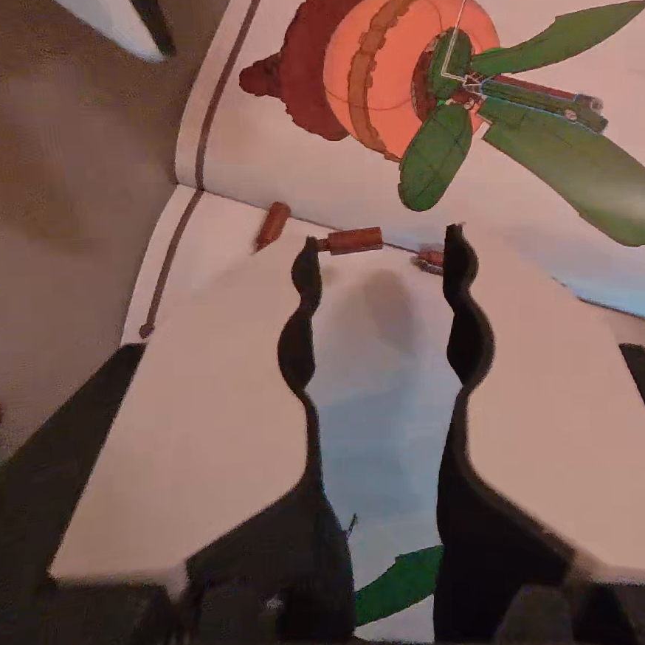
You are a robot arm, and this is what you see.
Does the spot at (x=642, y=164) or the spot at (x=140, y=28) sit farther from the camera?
the spot at (x=642, y=164)
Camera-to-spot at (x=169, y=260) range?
180 mm
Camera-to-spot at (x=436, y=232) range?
168 mm
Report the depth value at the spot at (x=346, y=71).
169 mm
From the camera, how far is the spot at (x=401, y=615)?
172 mm
